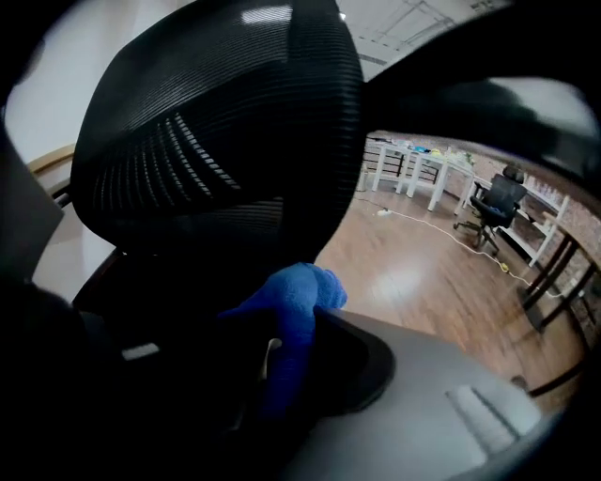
Which one is closer up, the cloth at (301, 287) or point (379, 271)?
=> cloth at (301, 287)
Can you tell if point (346, 191) is closer to the camera than point (397, 291)?
=> Yes.
camera to point (364, 235) distance pls
Measure in centimeters. Just the number.
=> 114.3
